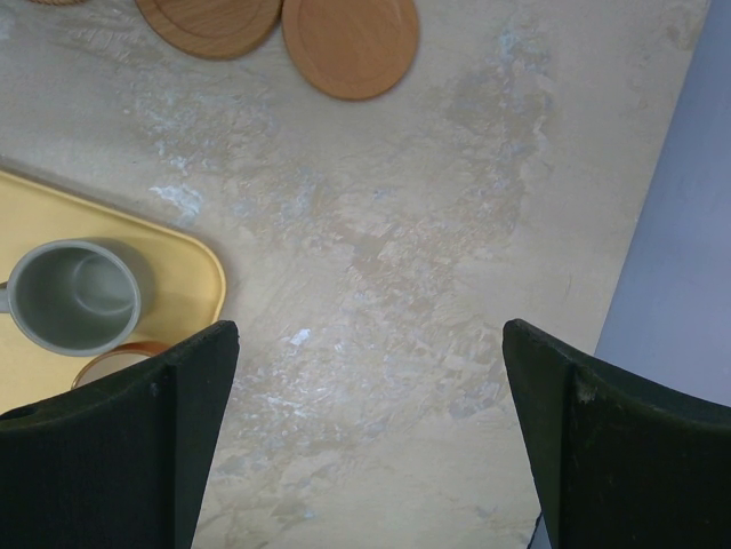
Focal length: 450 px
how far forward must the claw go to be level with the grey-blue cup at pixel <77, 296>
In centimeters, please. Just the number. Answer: 8.9
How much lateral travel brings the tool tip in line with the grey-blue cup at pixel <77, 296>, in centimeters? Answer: left by 18.8
